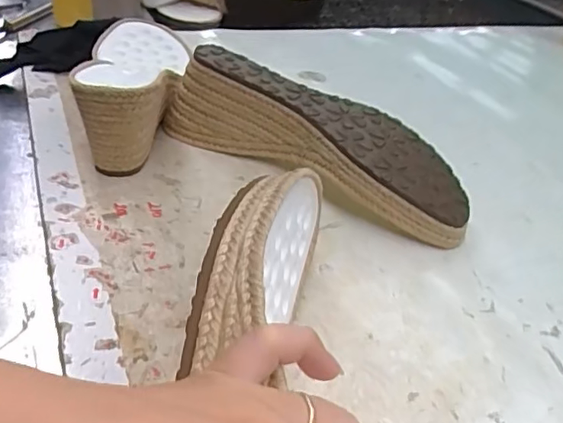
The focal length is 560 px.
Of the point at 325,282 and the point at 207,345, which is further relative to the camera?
the point at 325,282

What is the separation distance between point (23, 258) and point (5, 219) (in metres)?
0.045

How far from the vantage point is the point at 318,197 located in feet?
1.091

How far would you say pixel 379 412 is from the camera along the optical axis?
0.896 ft

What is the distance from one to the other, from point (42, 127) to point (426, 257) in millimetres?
312

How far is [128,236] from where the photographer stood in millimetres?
353

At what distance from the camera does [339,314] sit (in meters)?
0.319

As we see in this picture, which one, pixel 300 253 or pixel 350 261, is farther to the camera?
pixel 350 261

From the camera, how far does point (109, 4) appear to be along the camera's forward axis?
2.334 ft

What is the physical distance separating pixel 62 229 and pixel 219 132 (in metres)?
0.149

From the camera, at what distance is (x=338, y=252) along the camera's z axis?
36.7 centimetres

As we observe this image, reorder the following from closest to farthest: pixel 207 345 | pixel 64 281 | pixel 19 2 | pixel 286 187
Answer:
1. pixel 207 345
2. pixel 286 187
3. pixel 64 281
4. pixel 19 2

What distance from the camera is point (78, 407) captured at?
5.97 inches

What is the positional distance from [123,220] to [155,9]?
543 millimetres

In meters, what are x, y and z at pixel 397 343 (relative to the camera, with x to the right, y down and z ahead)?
(0.064, 0.073, 0.310)

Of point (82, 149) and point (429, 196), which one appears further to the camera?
point (82, 149)

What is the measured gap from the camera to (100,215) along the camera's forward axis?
1.195 ft

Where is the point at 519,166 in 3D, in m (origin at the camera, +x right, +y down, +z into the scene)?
(0.212, -0.040, 0.496)

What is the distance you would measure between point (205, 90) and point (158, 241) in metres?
0.140

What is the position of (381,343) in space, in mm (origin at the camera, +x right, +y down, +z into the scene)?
(55, 73, 308)

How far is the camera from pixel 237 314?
216mm

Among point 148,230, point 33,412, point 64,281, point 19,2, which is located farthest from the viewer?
point 19,2

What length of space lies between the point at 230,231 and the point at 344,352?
0.105m
